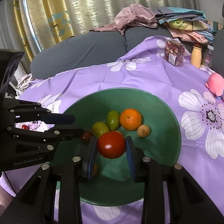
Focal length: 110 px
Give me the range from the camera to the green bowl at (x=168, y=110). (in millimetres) 145mm.
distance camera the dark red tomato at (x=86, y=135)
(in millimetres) 211mm.
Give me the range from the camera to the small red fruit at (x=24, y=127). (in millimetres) 282mm.
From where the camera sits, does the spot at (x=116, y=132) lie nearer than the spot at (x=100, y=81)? Yes.
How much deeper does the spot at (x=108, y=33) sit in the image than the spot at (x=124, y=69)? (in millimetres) 98mm.
